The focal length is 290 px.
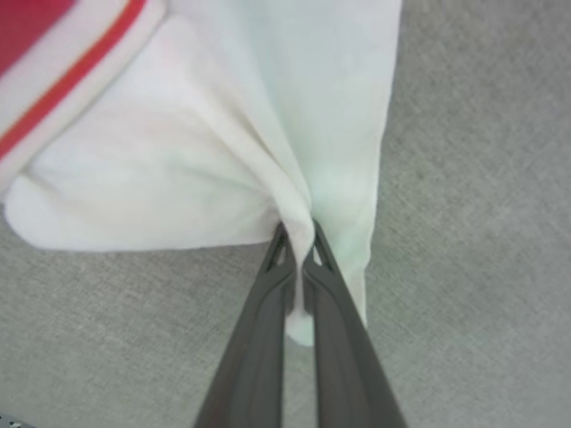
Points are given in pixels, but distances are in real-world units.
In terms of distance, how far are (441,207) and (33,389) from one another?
0.179m

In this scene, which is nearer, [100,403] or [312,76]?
[312,76]

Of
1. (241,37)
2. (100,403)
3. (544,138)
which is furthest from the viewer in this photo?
(100,403)

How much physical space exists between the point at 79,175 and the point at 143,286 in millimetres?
41

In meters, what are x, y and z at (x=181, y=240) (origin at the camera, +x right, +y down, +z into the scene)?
(-0.034, 0.009, 0.096)

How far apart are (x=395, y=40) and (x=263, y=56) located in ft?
0.128

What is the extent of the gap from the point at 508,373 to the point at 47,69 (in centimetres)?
22.1

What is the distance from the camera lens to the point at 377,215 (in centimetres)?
10.1

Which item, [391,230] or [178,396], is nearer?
[391,230]

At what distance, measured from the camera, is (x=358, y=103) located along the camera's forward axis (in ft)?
0.290

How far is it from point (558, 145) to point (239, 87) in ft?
0.379

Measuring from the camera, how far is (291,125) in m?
0.089

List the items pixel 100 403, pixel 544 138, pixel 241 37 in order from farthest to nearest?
pixel 100 403 > pixel 544 138 > pixel 241 37

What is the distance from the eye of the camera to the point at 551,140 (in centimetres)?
10.0

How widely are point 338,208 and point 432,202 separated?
0.034m

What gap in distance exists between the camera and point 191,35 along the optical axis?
0.252 feet

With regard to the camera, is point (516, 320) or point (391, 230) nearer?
point (391, 230)

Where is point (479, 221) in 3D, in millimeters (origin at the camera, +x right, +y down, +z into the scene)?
(73, 3, 107)

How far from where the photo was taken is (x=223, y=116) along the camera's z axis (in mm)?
84

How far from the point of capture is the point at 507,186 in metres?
0.103

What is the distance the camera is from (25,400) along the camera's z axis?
121mm

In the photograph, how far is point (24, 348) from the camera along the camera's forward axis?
11.0cm

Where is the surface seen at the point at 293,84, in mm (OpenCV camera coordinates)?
(2, -38, 85)
